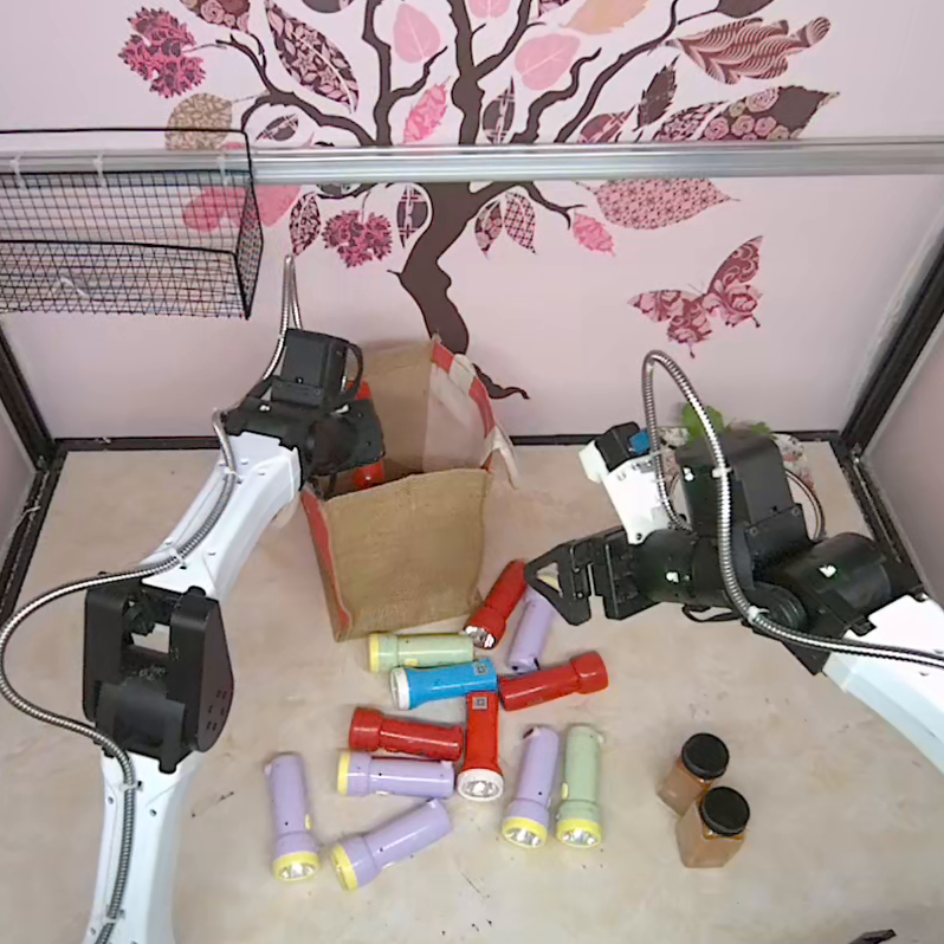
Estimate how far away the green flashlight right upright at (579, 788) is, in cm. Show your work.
True size ~ 12.6 cm
Edge pixels: (579, 725), (579, 852)
Size in the image = 852 - 725 = 127 px
Focal length ~ 860 px
Distance = focal length * true size / size in the image = 860 * 12.6 / 127 = 85.3 cm
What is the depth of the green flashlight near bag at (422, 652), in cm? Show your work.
True size ~ 12.2 cm
Edge pixels: (369, 652), (476, 652)
Size in the image = 476 - 369 = 107 px
Distance = focal length * true size / size in the image = 860 * 12.2 / 107 = 98.1 cm
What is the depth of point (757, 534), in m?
0.569
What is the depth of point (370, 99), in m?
0.913
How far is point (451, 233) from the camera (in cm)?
104.4
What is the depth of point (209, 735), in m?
0.632
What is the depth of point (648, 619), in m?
0.677
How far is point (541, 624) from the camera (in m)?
1.013
